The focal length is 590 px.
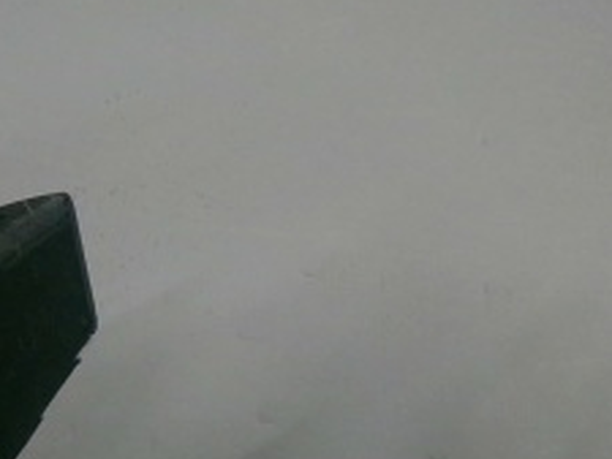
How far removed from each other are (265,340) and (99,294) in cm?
4.3

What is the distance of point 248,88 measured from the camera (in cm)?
20.8

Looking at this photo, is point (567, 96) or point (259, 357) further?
point (567, 96)

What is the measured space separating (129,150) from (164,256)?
4.6cm

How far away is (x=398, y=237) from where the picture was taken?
0.161 metres

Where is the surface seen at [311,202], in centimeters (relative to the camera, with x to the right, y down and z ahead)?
(0.2, -0.8, 17.1)

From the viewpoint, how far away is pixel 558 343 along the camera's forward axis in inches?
5.43

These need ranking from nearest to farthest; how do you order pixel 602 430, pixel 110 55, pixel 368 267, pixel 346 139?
pixel 602 430, pixel 368 267, pixel 346 139, pixel 110 55

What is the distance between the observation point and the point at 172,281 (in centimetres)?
15.2

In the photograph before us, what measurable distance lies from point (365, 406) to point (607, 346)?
62 millimetres

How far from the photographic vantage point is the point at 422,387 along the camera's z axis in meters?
0.131

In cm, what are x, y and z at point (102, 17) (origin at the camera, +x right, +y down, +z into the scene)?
(-7.9, -8.3, 24.0)

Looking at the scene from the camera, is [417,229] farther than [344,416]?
Yes

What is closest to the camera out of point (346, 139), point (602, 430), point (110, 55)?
point (602, 430)

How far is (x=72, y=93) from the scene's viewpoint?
0.675 ft

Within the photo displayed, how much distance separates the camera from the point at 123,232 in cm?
16.3

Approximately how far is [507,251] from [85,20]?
184 mm

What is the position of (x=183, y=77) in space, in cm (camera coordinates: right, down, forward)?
(-4.2, -5.3, 21.2)

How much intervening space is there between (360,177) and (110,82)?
9.6 cm

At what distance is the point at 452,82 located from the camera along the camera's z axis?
21.1 cm

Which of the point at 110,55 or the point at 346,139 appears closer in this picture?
the point at 346,139

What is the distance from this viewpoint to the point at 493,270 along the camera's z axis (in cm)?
15.3

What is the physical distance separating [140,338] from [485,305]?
0.277ft
